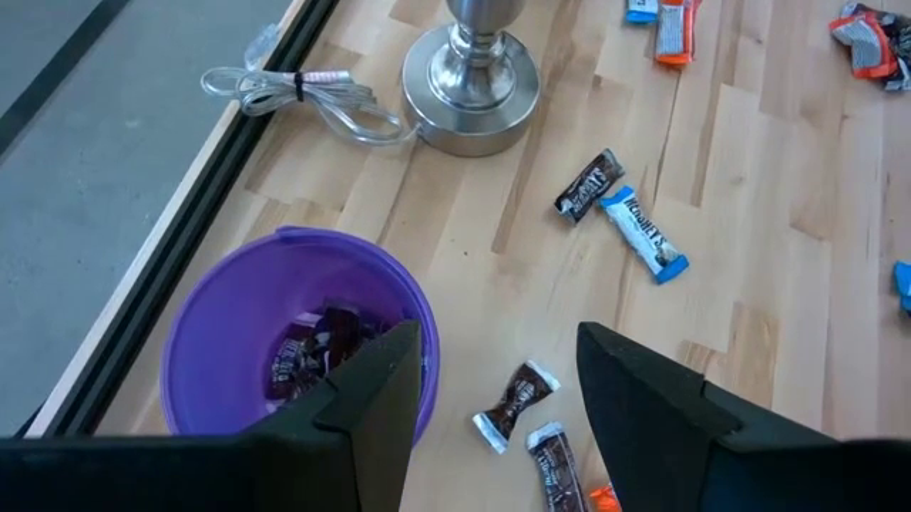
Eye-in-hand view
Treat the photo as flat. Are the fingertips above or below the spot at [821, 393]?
Above

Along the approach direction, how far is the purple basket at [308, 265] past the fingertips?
7.3 inches

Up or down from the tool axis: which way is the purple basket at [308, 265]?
Down

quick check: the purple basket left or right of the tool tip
Left

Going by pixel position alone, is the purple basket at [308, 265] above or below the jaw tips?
Above

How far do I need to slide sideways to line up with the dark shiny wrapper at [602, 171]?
Right 4.7 inches

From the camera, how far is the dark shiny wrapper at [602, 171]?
16.5 inches

